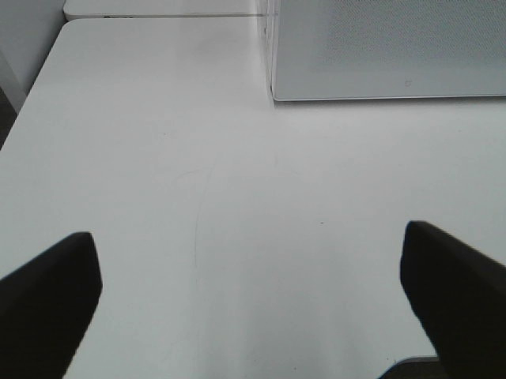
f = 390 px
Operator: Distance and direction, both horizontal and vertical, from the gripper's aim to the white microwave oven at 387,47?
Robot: 171 mm to the right, then 45 mm up
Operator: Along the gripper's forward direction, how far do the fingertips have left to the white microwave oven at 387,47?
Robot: roughly 395 mm
